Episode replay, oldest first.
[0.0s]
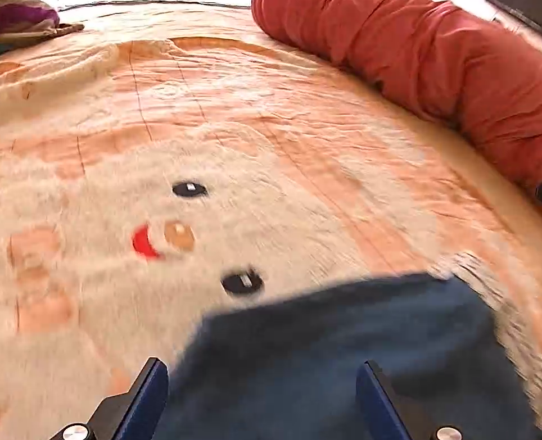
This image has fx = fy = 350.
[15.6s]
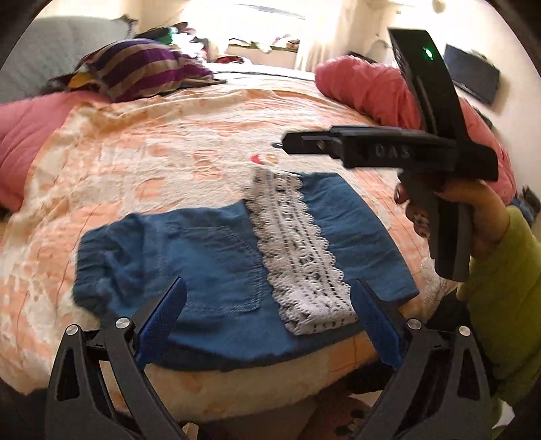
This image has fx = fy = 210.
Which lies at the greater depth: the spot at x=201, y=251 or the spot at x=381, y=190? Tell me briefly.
The spot at x=381, y=190, by depth.

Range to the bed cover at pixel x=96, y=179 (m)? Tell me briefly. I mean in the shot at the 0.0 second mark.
I'd say 0.301 m.

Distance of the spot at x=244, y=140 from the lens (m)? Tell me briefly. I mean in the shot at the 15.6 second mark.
The spot at x=244, y=140 sits about 0.414 m away.

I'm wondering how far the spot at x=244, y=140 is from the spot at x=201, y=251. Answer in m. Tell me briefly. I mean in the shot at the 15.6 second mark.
They're about 0.295 m apart.

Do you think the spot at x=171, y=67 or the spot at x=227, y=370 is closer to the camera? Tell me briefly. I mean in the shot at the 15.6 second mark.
The spot at x=227, y=370 sits closer.

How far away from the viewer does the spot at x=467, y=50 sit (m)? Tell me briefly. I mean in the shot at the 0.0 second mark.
It's roughly 0.558 m from the lens.

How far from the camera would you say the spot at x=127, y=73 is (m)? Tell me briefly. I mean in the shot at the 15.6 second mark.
Approximately 0.403 m.

